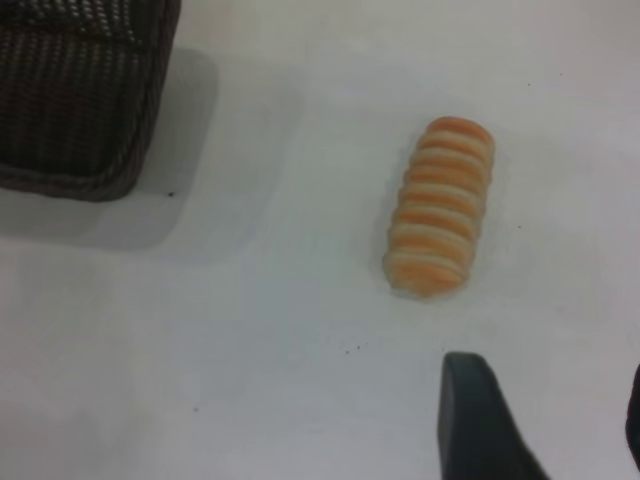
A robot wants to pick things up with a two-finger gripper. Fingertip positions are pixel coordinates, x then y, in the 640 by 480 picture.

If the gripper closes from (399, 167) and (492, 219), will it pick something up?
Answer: Yes

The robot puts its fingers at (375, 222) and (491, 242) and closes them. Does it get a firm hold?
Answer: Yes

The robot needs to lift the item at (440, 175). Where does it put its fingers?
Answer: [[383, 198], [495, 226]]

